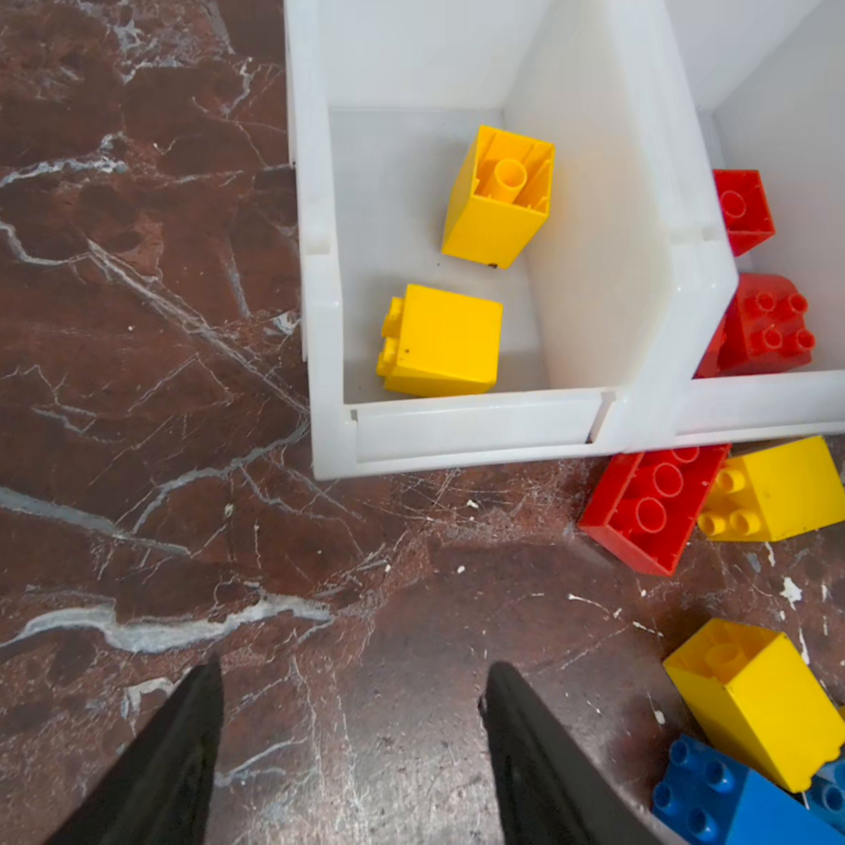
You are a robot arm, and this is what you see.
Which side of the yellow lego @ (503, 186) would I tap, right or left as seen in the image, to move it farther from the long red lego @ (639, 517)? Right
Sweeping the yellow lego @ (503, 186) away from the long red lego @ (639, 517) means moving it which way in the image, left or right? Left
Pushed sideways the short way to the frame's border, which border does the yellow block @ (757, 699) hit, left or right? Right
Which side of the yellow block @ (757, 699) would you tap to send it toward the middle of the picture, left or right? Right
